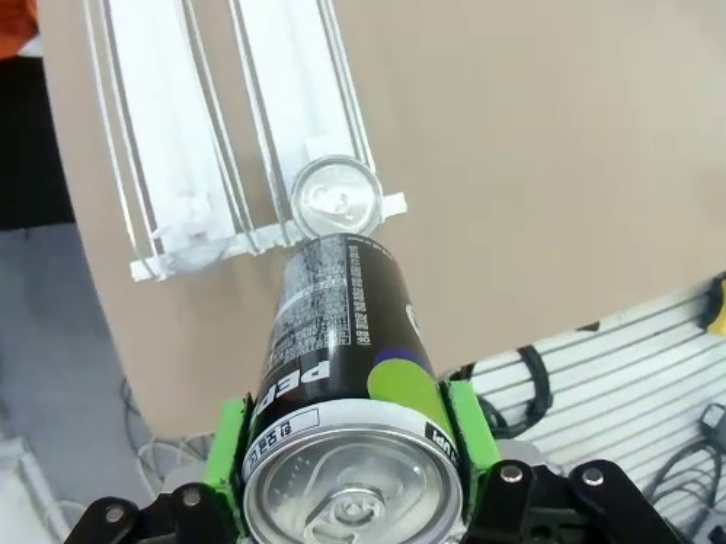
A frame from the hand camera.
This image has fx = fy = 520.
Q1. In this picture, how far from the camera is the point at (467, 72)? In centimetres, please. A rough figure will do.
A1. 45

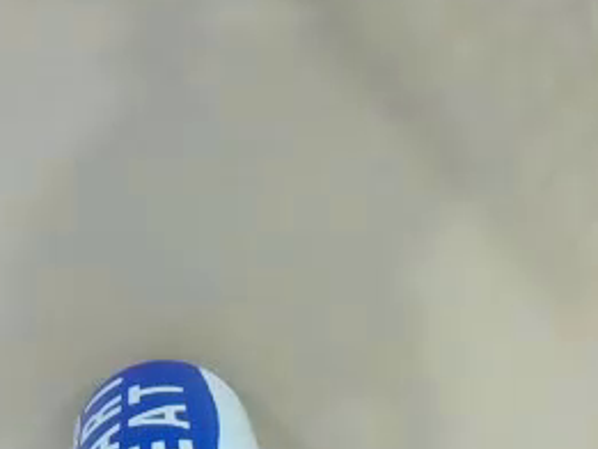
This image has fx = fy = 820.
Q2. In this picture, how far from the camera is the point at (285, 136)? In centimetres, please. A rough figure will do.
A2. 23

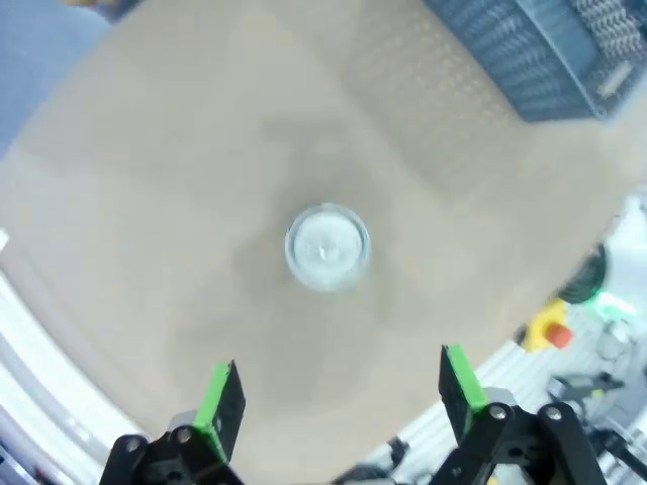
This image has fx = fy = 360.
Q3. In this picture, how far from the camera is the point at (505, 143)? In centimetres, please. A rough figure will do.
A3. 37

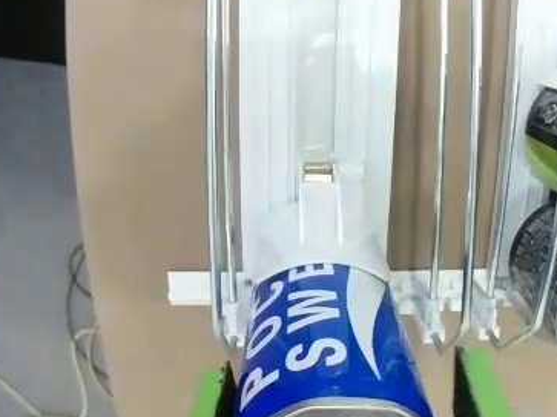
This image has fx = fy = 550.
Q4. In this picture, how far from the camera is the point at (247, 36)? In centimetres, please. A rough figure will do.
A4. 22

